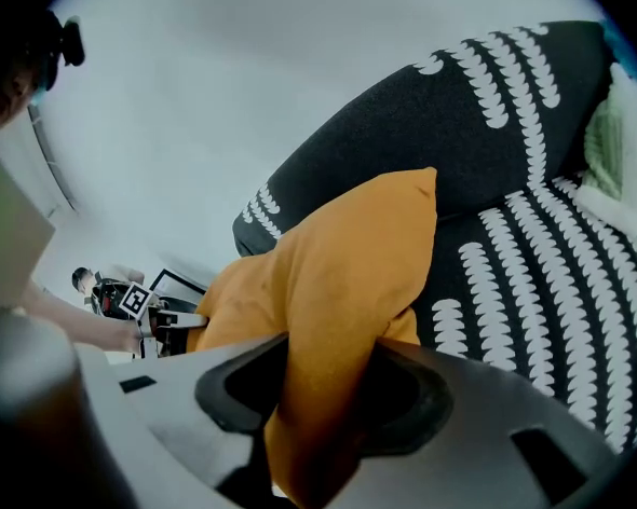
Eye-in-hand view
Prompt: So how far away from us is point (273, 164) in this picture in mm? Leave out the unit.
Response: 417

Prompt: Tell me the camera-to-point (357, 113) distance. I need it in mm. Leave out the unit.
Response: 224

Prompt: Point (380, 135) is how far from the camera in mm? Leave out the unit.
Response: 232

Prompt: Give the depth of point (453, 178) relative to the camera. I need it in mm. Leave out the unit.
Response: 223

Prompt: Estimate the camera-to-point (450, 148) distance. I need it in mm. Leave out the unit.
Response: 192

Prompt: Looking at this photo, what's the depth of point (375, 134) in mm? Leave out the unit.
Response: 234

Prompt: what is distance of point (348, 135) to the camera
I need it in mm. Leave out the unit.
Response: 255

